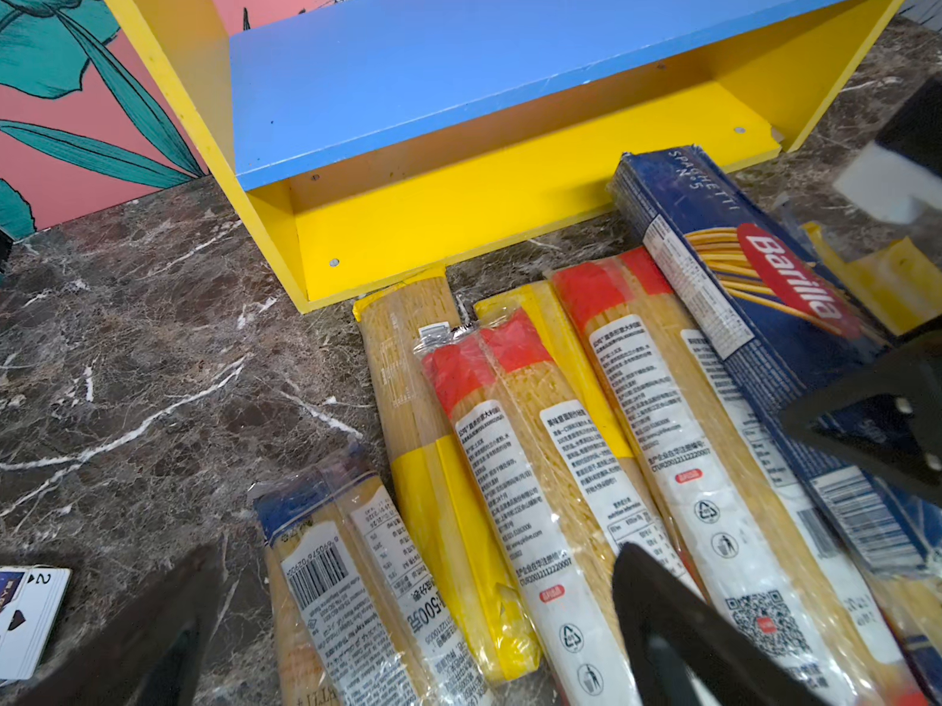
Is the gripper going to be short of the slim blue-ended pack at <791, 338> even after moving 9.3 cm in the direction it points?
Yes.
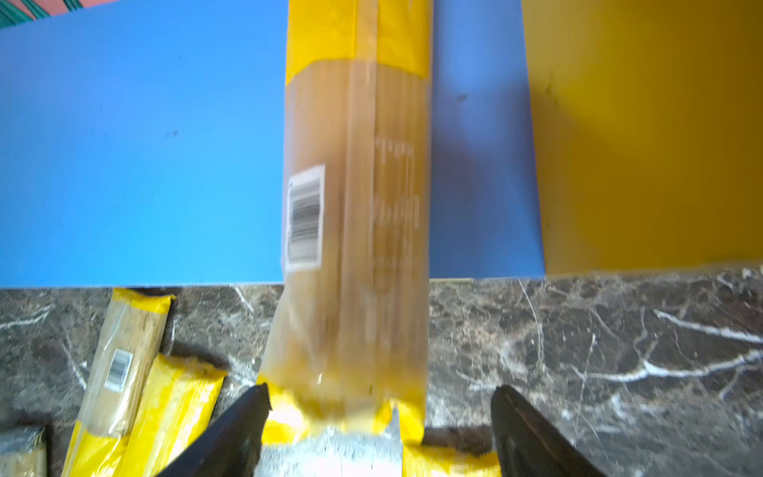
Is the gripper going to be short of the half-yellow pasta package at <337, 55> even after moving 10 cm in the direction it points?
No.
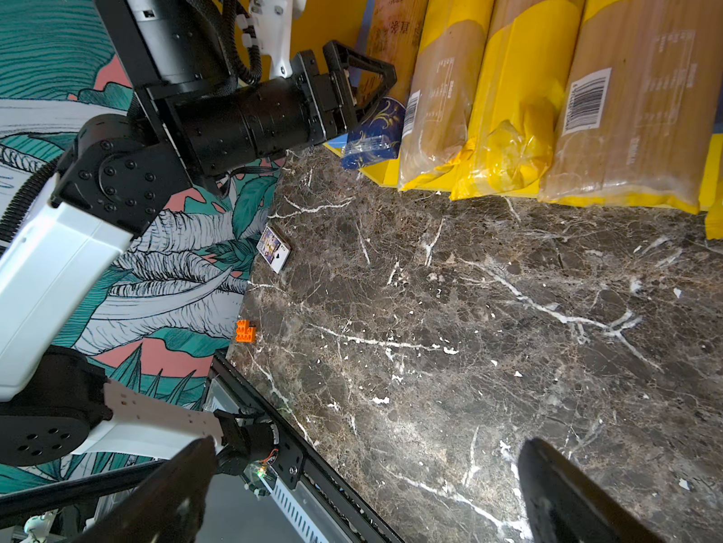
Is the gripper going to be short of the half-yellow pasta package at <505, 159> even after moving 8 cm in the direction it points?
Yes.
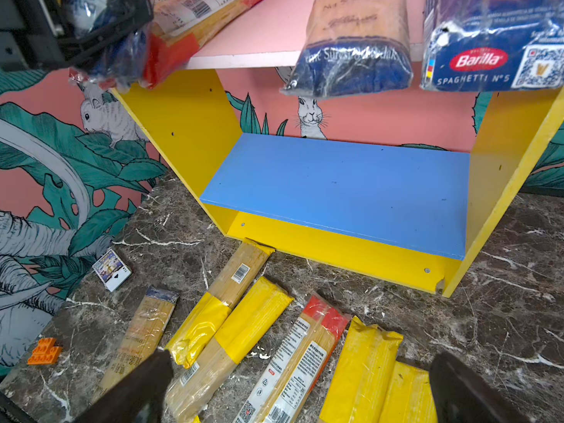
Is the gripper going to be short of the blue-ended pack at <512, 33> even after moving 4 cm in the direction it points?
Yes.
